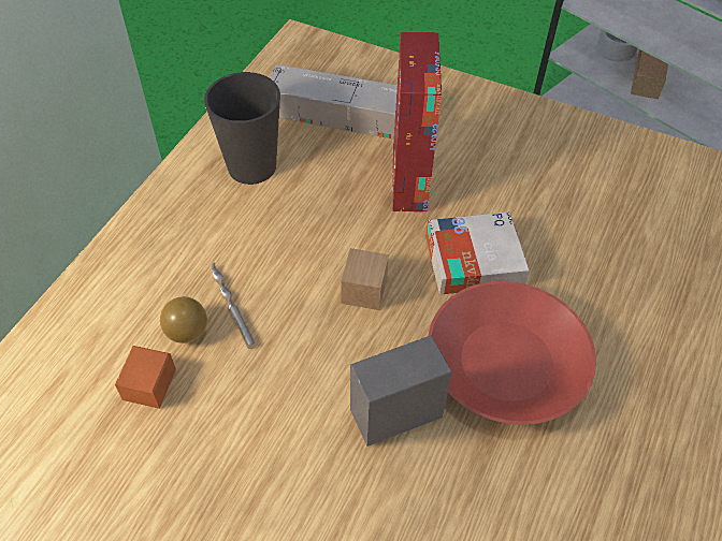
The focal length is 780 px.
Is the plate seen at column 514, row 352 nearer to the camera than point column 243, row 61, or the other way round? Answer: plate seen at column 514, row 352
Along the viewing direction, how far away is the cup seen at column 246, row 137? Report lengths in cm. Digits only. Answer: 76.9
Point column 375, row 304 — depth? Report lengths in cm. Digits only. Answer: 73.4
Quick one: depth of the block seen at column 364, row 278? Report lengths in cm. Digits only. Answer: 71.8
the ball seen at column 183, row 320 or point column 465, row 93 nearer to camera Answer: ball seen at column 183, row 320
